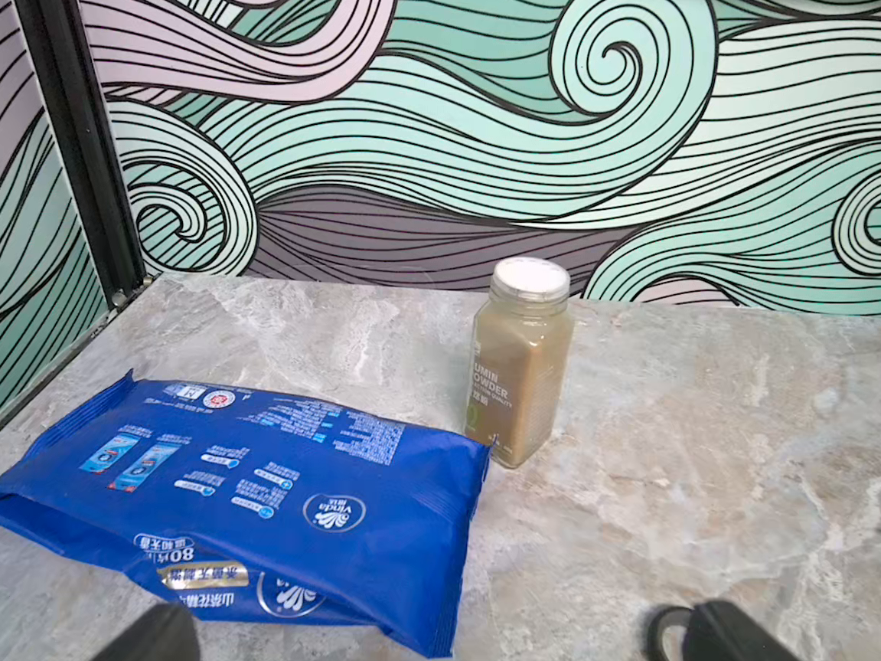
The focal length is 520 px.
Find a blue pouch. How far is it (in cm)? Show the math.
Pixel: (274, 506)
Edge pixels: (11, 467), (466, 543)
Span in pixels = √((466 − 11)² + (543 − 467)²) = 461 px
Real span ≈ 21.7 cm
Depth = focal length × real span / span in pixels = 520 × 21.7 / 461 = 24.5 cm
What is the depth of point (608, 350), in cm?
41.3
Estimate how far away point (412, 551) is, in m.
0.233
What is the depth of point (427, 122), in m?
0.446
